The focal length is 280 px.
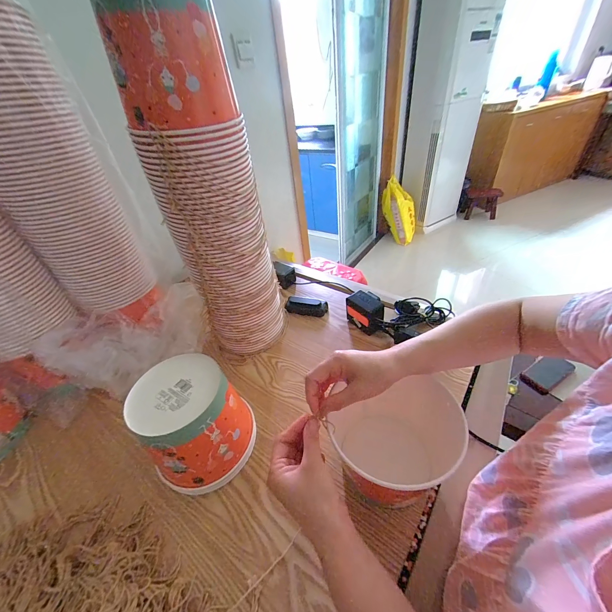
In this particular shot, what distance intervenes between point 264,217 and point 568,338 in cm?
143.2

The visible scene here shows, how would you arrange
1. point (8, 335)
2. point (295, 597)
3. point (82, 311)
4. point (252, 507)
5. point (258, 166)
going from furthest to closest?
1. point (258, 166)
2. point (82, 311)
3. point (8, 335)
4. point (252, 507)
5. point (295, 597)

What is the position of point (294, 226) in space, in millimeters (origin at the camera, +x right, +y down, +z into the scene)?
(-64, -461, 1605)

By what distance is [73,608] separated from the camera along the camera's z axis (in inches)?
11.68

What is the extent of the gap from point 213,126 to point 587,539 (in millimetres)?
550

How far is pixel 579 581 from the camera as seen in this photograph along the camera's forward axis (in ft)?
0.640

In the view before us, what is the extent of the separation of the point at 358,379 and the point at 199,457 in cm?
23.7

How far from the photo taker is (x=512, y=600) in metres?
0.220

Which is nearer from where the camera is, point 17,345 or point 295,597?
point 295,597

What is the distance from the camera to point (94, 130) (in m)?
0.469

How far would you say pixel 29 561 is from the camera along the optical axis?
34.9 cm

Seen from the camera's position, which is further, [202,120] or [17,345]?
[17,345]

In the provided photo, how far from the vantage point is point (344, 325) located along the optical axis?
648 millimetres

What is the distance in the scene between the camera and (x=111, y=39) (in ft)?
1.003

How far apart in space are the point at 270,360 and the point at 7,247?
48.3 cm

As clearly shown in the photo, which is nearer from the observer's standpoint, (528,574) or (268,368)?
(528,574)

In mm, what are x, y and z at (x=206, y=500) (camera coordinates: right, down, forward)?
(-144, 282, 402)

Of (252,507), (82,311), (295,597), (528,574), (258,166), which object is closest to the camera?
(528,574)

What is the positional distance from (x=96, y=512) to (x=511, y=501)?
0.536 m

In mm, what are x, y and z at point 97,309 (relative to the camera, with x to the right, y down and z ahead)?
(-415, 6, 549)

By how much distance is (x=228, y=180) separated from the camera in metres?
0.401

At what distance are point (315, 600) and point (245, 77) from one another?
1362 mm

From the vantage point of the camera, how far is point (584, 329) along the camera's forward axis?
28.2 cm
